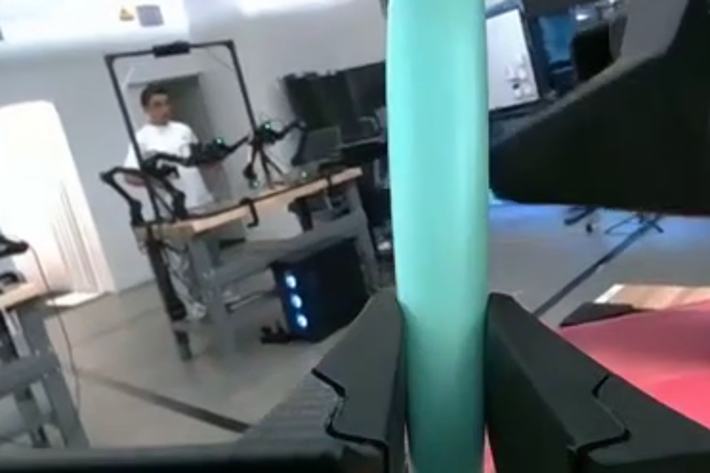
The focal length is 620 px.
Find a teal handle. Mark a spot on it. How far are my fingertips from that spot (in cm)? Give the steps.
Where the fingertips would meet: pixel (443, 325), depth ≈ 11.0 cm
Teal handle: pixel (438, 2), depth ≈ 10.1 cm
Forward = object depth − fingertip depth = 10.1 − 11.0 = -0.9 cm
Right of the fingertips ≈ -0.2 cm
Down from the fingertips ≈ -5.4 cm
Total distance = √(forward² + right² + down²) = √((-0.9)² + (-0.2)² + (-5.4)²) = 5.5 cm
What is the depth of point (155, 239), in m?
3.563
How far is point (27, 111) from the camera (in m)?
4.366
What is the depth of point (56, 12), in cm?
456.3
